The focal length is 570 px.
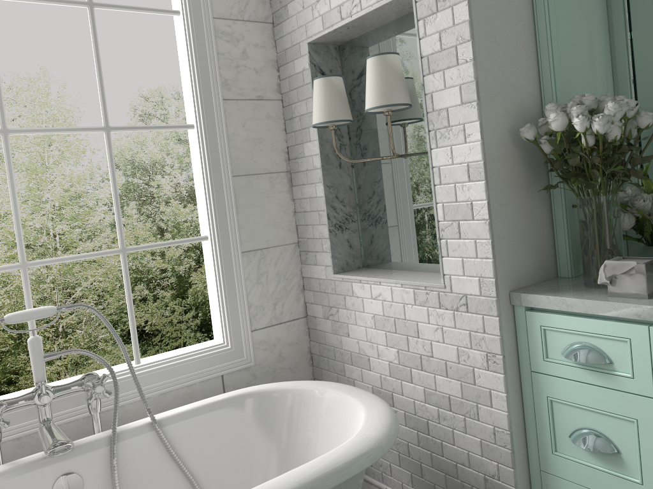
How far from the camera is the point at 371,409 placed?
203 cm

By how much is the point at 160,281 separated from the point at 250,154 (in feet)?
17.6

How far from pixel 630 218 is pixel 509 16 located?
82cm

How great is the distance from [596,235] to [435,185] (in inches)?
22.3

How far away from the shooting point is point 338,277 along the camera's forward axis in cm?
265

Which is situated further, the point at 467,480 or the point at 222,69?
the point at 222,69

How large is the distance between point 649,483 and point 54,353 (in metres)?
2.01

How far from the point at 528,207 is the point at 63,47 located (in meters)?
6.71

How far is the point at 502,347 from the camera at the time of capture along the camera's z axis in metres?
1.93

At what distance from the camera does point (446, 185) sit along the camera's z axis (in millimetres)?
2040

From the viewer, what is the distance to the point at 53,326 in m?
6.86

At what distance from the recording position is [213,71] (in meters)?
2.64

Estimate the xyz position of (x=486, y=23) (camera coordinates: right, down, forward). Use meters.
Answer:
(0.54, -0.67, 1.92)

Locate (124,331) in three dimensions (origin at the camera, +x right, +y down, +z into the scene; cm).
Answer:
(-263, 144, 735)

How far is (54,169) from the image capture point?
6.91 metres

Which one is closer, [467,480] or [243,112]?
[467,480]

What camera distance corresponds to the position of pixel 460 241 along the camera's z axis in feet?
6.62

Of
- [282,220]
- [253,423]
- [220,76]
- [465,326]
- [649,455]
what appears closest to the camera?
[649,455]

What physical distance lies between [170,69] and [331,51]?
18.7 feet

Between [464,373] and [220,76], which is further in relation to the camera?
[220,76]

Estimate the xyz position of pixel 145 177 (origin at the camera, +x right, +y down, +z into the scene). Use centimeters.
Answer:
(-243, -57, 755)

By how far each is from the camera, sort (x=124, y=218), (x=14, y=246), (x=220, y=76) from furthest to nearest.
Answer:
(x=124, y=218), (x=14, y=246), (x=220, y=76)

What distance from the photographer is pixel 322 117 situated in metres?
2.41
